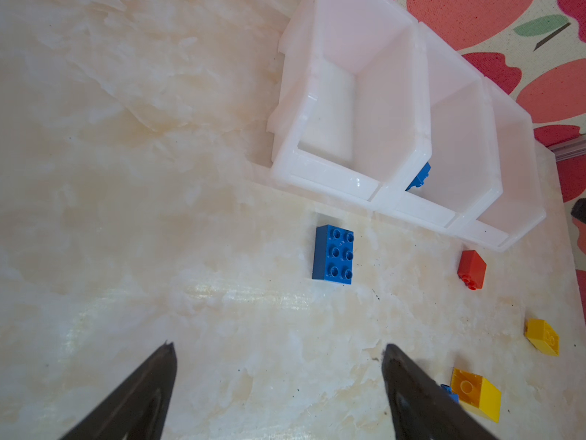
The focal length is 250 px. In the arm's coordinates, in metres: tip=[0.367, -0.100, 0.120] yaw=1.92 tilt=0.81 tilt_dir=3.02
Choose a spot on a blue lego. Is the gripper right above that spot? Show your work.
Blue lego: at (333, 254)
Going straight down, the gripper lands at: (215, 317)
Gap right in the image ≈ 0.102 m
Gap up in the image ≈ 0.047 m
Image right, in the arm's axes = (cos(yaw), sin(yaw)) = (cos(1.92), sin(1.92)) = (-0.342, 0.940)
Image up, in the arm's axes = (-sin(yaw), cos(yaw)) = (-0.940, -0.342)
Move = gap right * image right + gap up * image up = 0.102 * (-0.342, 0.940) + 0.047 * (-0.940, -0.342) = (-0.079, 0.080) m
New position = tip + move = (0.367, -0.100) + (-0.079, 0.080) = (0.288, -0.020) m
Length of the move = sqrt((-0.079)^2 + 0.080^2) = 0.112 m
Lined up (within 0.02 m)? 0.112 >= 0.02, so no
